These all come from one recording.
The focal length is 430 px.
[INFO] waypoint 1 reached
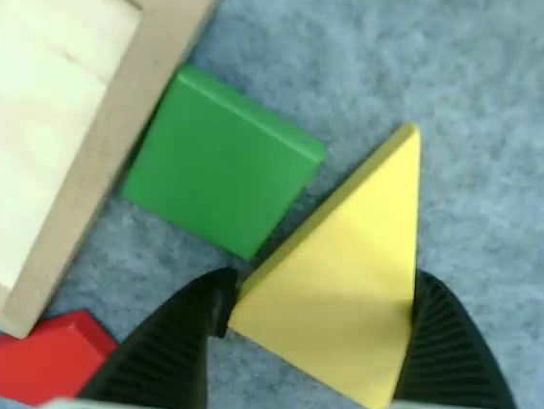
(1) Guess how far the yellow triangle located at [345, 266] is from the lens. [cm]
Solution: The yellow triangle located at [345, 266] lies at roughly 9.9 cm from the camera.
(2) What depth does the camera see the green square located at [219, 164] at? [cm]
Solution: The z-distance from the camera to the green square located at [219, 164] is 9.3 cm.
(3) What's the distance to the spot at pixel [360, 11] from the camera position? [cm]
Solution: The distance from the camera to the spot at pixel [360, 11] comes out to 8.2 cm.
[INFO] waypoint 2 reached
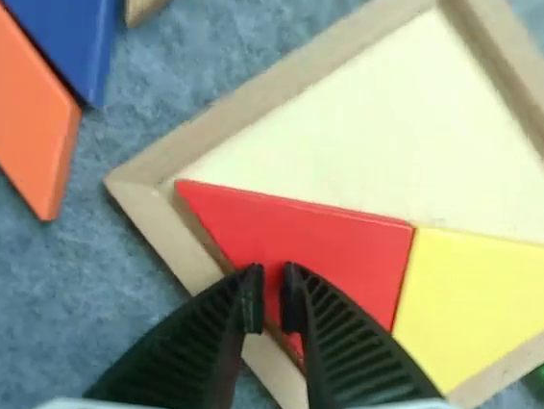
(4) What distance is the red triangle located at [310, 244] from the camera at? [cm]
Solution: In this image, the depth of the red triangle located at [310, 244] is roughly 11.7 cm.
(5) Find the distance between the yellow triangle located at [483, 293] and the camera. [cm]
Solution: The scene depth at the yellow triangle located at [483, 293] is 11.9 cm.
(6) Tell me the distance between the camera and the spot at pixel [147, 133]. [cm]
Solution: The distance from the camera to the spot at pixel [147, 133] is 12.1 cm.
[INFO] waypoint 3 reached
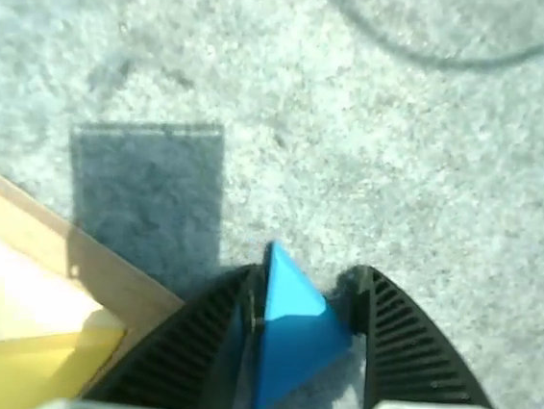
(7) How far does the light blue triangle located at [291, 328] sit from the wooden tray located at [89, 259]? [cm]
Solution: The segment joining the wooden tray located at [89, 259] and the light blue triangle located at [291, 328] has a length of 5.1 cm.
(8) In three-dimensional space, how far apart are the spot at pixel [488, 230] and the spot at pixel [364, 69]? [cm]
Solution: The Euclidean distance from the spot at pixel [488, 230] to the spot at pixel [364, 69] measures 5.6 cm.
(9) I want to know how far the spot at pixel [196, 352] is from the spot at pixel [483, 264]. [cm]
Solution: Taking depth into account, the spot at pixel [196, 352] and the spot at pixel [483, 264] are 8.0 cm apart.
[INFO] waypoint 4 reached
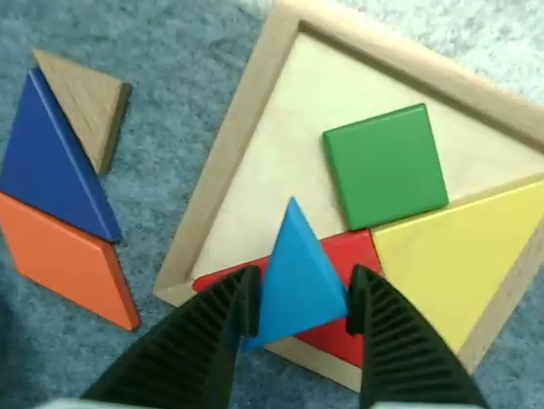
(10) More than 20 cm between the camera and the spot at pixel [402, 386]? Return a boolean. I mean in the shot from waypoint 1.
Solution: false
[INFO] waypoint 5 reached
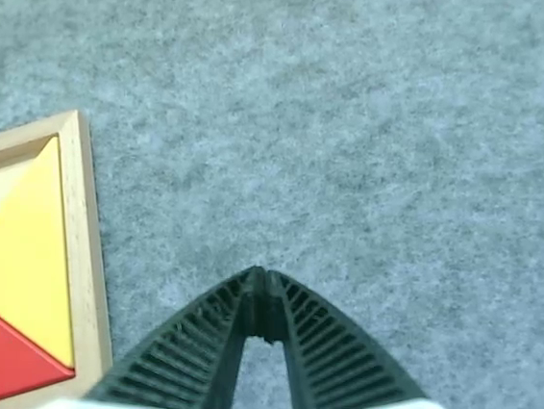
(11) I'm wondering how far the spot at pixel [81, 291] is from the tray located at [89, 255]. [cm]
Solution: Measured point to point, the tray located at [89, 255] and the spot at pixel [81, 291] are 1.3 cm apart.
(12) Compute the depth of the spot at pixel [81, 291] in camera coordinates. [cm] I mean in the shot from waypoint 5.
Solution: Measured from the camera, the spot at pixel [81, 291] is 16.0 cm away.
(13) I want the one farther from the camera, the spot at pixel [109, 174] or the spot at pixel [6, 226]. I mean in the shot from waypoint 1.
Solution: Given the spot at pixel [109, 174] and the spot at pixel [6, 226], the farther one from the lens is the spot at pixel [6, 226].
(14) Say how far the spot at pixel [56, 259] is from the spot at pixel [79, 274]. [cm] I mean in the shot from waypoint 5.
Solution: The 3D distance between the spot at pixel [56, 259] and the spot at pixel [79, 274] comes to 1.1 cm.
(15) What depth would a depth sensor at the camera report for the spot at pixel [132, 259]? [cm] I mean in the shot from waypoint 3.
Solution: The photo places the spot at pixel [132, 259] at a depth of 11.4 cm.
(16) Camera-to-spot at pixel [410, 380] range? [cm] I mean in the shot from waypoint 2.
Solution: Along the camera's viewing axis, the spot at pixel [410, 380] is 7.9 cm out.
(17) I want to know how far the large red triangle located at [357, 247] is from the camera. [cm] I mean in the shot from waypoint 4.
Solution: From the lens, the large red triangle located at [357, 247] is about 14.8 cm away.
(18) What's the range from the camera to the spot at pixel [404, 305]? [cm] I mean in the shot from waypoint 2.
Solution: Measured from the camera, the spot at pixel [404, 305] is 11.9 cm away.
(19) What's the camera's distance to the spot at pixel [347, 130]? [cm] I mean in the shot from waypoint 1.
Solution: The depth of the spot at pixel [347, 130] is 9.4 cm.
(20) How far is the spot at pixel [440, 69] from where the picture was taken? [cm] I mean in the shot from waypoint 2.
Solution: The scene depth at the spot at pixel [440, 69] is 11.5 cm.
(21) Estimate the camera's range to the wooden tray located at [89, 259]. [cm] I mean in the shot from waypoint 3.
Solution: Measured from the camera, the wooden tray located at [89, 259] is 10.5 cm away.
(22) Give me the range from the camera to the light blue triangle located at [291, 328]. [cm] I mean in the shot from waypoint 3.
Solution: The light blue triangle located at [291, 328] is at a depth of 10.9 cm.
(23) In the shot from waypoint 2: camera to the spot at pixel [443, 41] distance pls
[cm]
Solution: The spot at pixel [443, 41] sits 11.4 cm from the camera.
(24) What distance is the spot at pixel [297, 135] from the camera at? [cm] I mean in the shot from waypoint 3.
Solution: From the lens, the spot at pixel [297, 135] is about 10.8 cm away.
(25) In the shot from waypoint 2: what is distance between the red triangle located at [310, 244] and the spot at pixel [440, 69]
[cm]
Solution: The straight-line distance between the red triangle located at [310, 244] and the spot at pixel [440, 69] is 5.9 cm.
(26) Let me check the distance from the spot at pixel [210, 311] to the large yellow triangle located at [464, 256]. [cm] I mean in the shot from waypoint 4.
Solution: distance from the spot at pixel [210, 311] to the large yellow triangle located at [464, 256] is roughly 9.1 cm
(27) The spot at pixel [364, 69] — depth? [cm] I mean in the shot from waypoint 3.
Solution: From where the picture was taken, the spot at pixel [364, 69] is about 10.5 cm away.
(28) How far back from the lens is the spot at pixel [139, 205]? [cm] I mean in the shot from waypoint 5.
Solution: The range from the camera to the spot at pixel [139, 205] is 17.8 cm.
